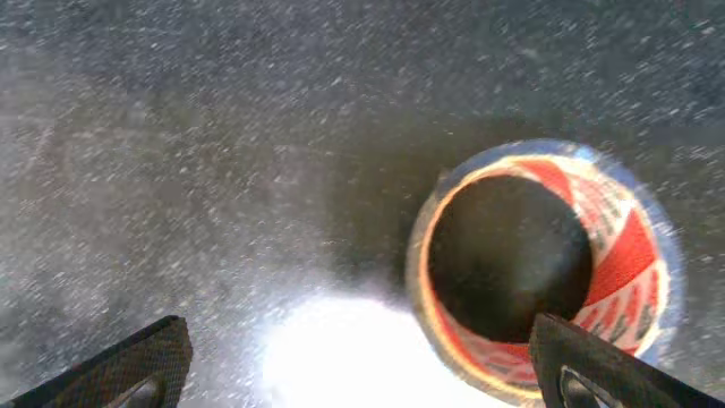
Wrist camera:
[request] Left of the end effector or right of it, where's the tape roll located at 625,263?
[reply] Right
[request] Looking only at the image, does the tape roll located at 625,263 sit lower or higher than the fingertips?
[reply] Higher
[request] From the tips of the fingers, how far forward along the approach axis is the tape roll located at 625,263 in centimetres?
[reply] 3.8 centimetres
